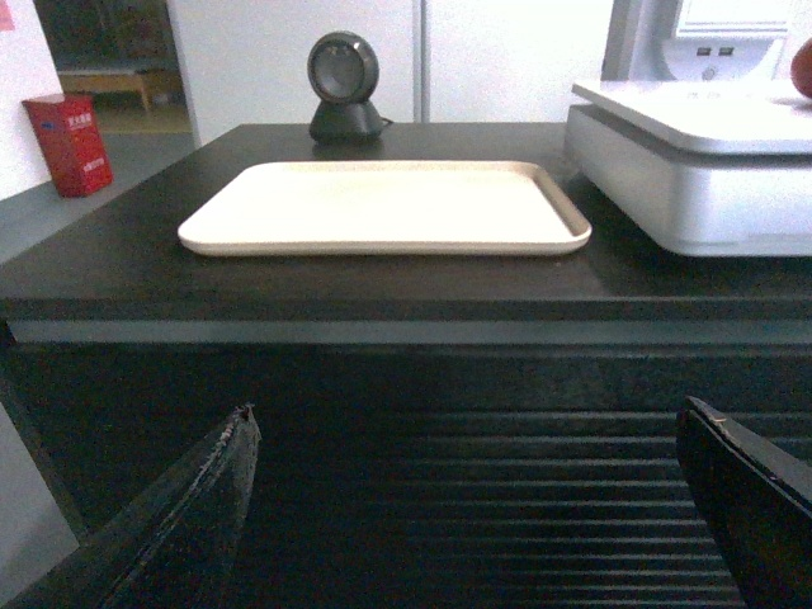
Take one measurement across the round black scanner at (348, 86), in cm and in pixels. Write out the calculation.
True span: about 8.6 cm
Opposite edges: (312, 88), (376, 85)
Span in the image = sqrt((376 - 312)^2 + (88 - 85)^2) = 64 px
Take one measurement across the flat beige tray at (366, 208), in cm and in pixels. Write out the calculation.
True span: about 31.1 cm
Opposite edges: (199, 208), (576, 208)
Span in the image = 576 - 199 = 377 px
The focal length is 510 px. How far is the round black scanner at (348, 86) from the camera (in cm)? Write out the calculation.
Depth = focal length * true span / span in the image = 510 * 8.6 / 64 = 68.5 cm
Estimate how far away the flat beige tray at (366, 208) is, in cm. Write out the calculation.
Depth = focal length * true span / span in the image = 510 * 31.1 / 377 = 42.1 cm
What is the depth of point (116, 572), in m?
0.063
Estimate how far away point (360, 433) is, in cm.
34.9
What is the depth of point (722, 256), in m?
0.347
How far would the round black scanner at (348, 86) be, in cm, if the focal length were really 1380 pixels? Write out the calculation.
Depth = focal length * true span / span in the image = 1380 * 8.6 / 64 = 185.4 cm
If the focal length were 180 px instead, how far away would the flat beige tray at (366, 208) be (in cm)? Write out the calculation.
Depth = focal length * true span / span in the image = 180 * 31.1 / 377 = 14.8 cm
